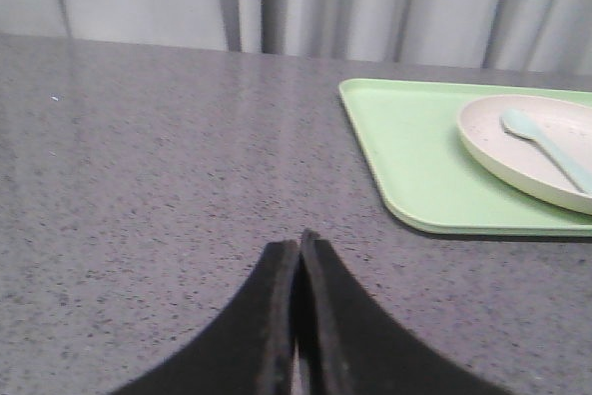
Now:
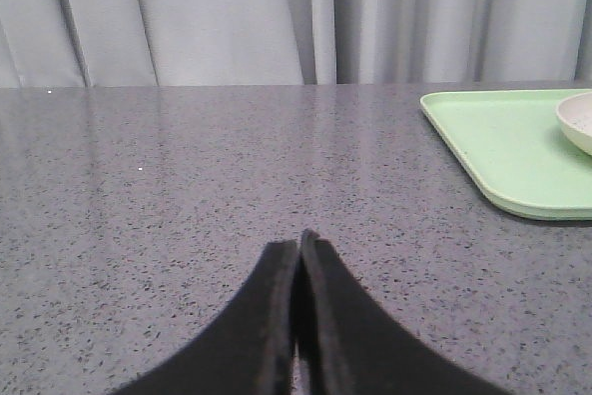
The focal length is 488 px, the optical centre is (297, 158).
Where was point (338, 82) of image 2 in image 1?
[263, 51]
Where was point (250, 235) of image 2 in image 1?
[166, 242]
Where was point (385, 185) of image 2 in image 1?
[300, 186]
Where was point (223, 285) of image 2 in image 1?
[138, 300]
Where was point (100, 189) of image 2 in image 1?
[9, 177]
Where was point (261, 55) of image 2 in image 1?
[184, 17]
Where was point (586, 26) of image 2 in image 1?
[497, 18]
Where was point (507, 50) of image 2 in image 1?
[425, 34]
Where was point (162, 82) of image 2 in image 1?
[74, 33]
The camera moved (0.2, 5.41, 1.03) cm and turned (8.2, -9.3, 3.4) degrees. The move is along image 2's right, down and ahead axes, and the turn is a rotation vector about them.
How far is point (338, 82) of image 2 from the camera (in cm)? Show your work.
Match in image 1: (263, 51)
Lens distortion: small
Without the rotation = (263, 51) rotated by (-8.2, 9.3, -3.4) degrees = (338, 122)
Shift in y = 122 - 82 = 40 px
Pixels from centre = 122 - 158 = -36 px
Depth = (focal length * move down - pixels from centre * move ahead) / shift = (488 * 5.41 - (-36) * 1.03) / 40 = (2640.08 - (-37.08)) / 40 = 2677.16 / 40 = 66.9 cm
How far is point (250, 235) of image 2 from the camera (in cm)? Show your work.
Match in image 1: (166, 242)
Lens distortion: small
Without the rotation = (166, 242) rotated by (-8.2, 9.3, -3.4) degrees = (252, 318)
Shift in y = 318 - 235 = 83 px
Pixels from centre = 318 - 158 = 160 px
Depth = (focal length * move down - pixels from centre * move ahead) / shift = (488 * 5.41 - 160 * 1.03) / 83 = (2640.08 - 164.8) / 83 = 2475.28 / 83 = 29.8 cm
